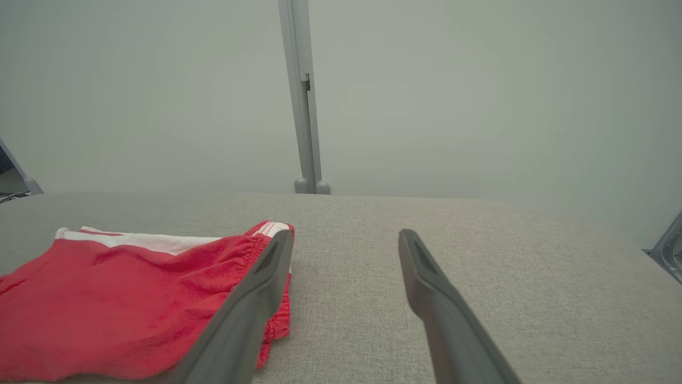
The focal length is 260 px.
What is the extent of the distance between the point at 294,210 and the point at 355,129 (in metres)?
0.34

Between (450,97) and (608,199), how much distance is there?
500 millimetres

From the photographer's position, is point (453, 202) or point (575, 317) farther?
point (453, 202)

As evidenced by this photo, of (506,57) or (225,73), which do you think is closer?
(506,57)

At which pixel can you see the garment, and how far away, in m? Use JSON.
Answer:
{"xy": [116, 309], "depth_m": 0.207}

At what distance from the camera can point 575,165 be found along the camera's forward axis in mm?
610

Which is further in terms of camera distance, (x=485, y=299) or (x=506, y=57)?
(x=506, y=57)

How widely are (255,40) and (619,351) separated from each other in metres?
0.73

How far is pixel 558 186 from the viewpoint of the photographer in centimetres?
64.5

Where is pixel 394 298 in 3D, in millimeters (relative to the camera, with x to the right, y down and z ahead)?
(48, 76, 234)

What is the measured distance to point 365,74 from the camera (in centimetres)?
56.4

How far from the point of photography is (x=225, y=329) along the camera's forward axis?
0.06 meters

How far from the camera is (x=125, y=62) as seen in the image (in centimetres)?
61.7

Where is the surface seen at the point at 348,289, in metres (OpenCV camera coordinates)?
(0.007, 0.070, 0.243)

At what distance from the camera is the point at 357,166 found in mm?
687

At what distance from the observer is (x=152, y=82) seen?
63.8 centimetres

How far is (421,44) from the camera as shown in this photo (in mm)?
518

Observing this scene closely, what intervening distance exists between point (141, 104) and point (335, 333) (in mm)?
793
